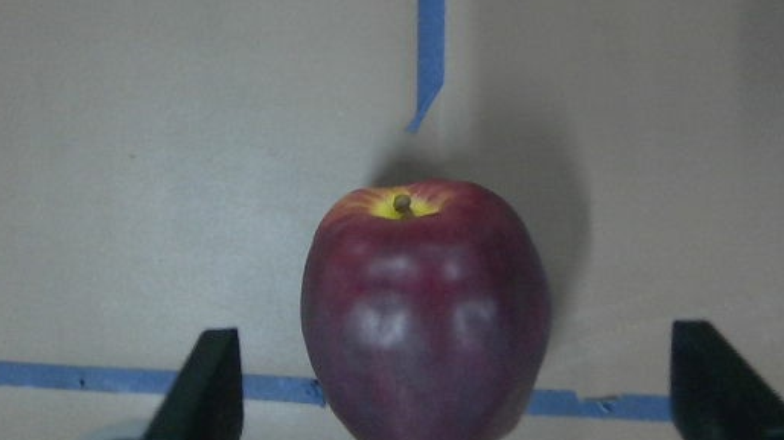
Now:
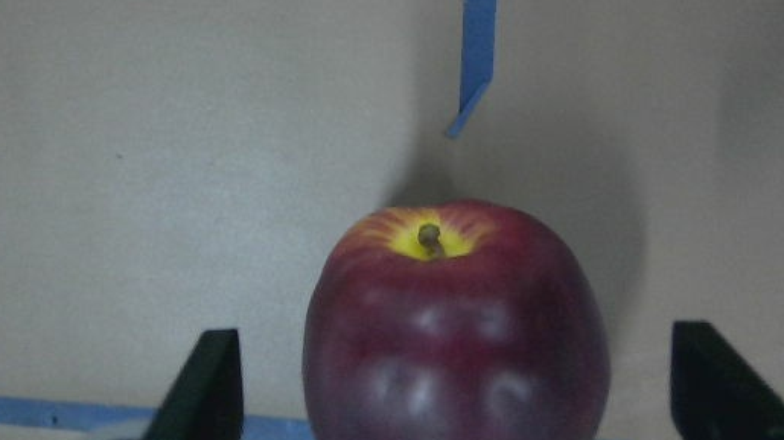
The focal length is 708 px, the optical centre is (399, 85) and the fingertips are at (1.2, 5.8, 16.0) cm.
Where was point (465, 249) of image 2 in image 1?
[433, 210]
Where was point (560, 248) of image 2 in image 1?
[510, 211]
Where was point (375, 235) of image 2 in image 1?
[357, 205]
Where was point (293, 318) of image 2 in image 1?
[282, 290]
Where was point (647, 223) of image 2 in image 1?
[589, 199]
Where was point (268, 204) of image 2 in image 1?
[259, 193]
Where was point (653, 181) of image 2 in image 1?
[587, 166]
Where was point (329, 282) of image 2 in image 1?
[323, 241]
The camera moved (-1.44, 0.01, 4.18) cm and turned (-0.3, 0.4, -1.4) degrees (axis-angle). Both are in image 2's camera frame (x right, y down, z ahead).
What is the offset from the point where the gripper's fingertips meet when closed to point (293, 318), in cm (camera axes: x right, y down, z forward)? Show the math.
Same point in image 1: (282, 290)
Lens distortion: small
Without the rotation = (282, 290) rotated by (0.3, -0.4, 1.4) degrees = (272, 283)
Disparity in y = 283 - 318 = -35 px
Pixels from centre = 283 - 85 = 198 px
Depth = (focal length * move down - pixels from centre * move ahead) / disparity = (708 * 0.01 - 198 * 4.18) / (-35) = (7.08 - 827.64) / (-35) = -820.56 / (-35) = 23.4 cm
Right of the camera = (x - centre x) * depth / focal length = (293 - 399) * 23.4 / 708 = -3.5 cm
Down from the camera = (y - centre y) * depth / focal length = (318 - 85) * 23.4 / 708 = 7.7 cm
Offset = (right, down, depth) - fingertips = (-3.5, 7.7, 23.4) - (1.2, 5.8, 16.0) = (-4.7, 1.9, 7.4) cm
Between the fingers? no
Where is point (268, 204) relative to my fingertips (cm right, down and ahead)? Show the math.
Same point in image 1: (259, 193)
Lens distortion: small
Without the rotation = (259, 193) rotated by (0.3, -0.4, 1.4) degrees = (251, 186)
Disparity in y = 186 - 204 = -18 px
Pixels from centre = 186 - 85 = 101 px
Depth = (focal length * move down - pixels from centre * move ahead) / disparity = (708 * 0.01 - 101 * 4.18) / (-18) = (7.08 - 422.18) / (-18) = -415.1 / (-18) = 23.1 cm
Right of the camera = (x - centre x) * depth / focal length = (268 - 399) * 23.1 / 708 = -4.3 cm
Down from the camera = (y - centre y) * depth / focal length = (204 - 85) * 23.1 / 708 = 3.9 cm
Offset = (right, down, depth) - fingertips = (-4.3, 3.9, 23.1) - (1.2, 5.8, 16.0) = (-5.5, -1.9, 7.1) cm
Between the fingers? no
